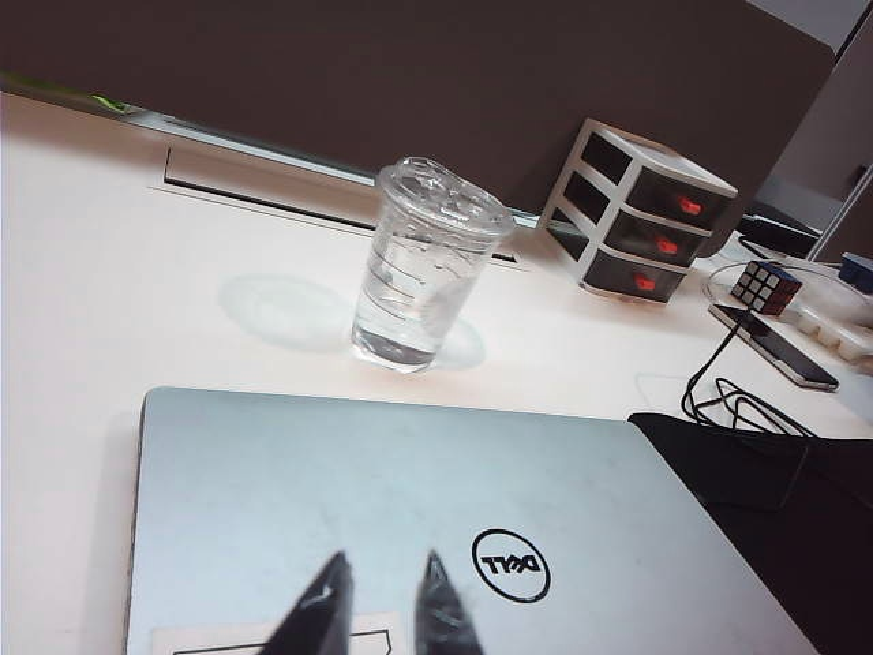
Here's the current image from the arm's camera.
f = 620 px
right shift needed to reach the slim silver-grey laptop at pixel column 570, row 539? Yes.
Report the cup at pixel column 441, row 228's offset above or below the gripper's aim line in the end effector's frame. 5 cm down.
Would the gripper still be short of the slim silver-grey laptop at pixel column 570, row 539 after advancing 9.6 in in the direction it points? No.
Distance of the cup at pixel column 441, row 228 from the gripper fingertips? 29 cm.
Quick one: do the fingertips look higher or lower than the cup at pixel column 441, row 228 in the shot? Lower.
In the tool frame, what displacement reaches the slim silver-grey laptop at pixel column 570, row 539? 7 cm to the right, then 17 cm down, then 16 cm forward.
